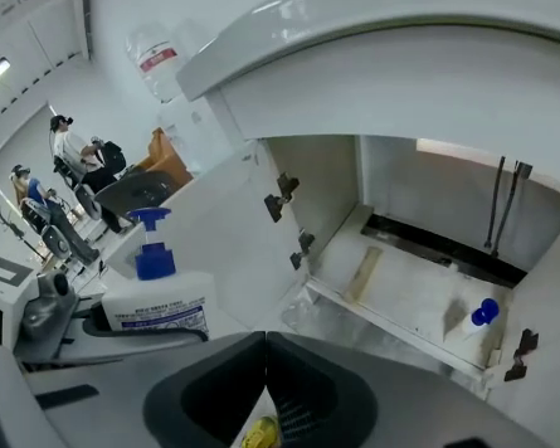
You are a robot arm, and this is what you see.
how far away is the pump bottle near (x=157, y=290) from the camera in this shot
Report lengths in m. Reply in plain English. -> 0.110 metres, roughly.
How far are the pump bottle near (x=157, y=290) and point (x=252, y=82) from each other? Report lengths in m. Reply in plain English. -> Approximately 0.239 metres.
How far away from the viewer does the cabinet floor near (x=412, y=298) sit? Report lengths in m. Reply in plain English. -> The camera is 0.422 metres from the cabinet floor near (x=412, y=298).
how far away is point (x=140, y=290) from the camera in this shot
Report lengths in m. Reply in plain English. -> Maybe 0.105 metres.
